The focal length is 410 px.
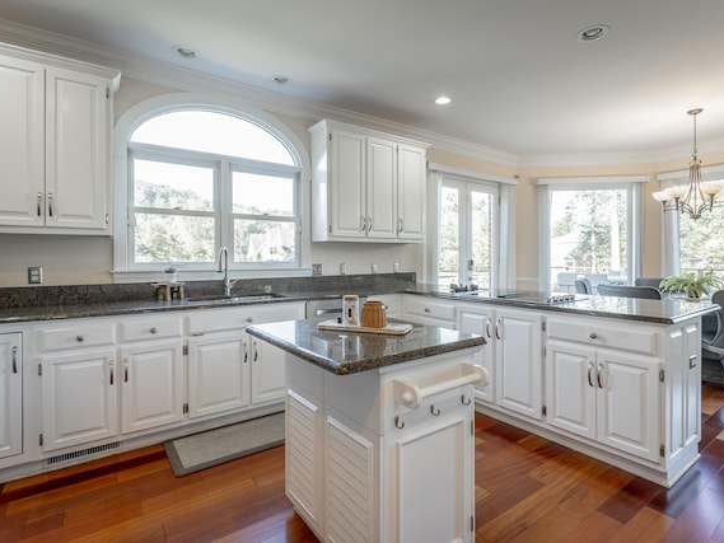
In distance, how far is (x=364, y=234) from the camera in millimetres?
3927

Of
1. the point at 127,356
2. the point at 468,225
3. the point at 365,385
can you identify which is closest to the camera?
the point at 365,385

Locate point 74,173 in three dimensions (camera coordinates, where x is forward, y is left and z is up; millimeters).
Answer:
(2643, 1791, 611)

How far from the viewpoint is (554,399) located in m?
2.64

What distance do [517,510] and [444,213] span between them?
350 cm

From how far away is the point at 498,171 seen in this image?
5.51 meters

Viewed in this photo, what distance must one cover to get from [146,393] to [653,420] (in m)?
2.95

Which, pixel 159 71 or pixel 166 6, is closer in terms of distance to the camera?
pixel 166 6

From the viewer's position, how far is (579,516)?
76.6 inches

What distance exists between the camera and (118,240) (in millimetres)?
3050

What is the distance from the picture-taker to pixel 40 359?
7.72 ft

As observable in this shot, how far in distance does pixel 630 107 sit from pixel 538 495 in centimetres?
366

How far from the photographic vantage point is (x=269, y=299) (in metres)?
3.14

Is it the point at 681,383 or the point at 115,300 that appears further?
the point at 115,300

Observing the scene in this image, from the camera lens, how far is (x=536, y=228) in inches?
227

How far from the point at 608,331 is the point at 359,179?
2.41 metres

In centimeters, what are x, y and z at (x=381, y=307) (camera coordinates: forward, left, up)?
(181, -9, -16)

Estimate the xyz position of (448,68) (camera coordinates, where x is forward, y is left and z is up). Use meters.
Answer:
(3.12, -0.66, 1.54)

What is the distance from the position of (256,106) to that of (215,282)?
61.5 inches

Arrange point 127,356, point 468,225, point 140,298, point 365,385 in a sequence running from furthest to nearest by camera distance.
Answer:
point 468,225 > point 140,298 > point 127,356 > point 365,385

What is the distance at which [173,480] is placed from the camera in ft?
7.64

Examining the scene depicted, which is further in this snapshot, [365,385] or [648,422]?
[648,422]

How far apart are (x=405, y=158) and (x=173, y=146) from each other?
210cm
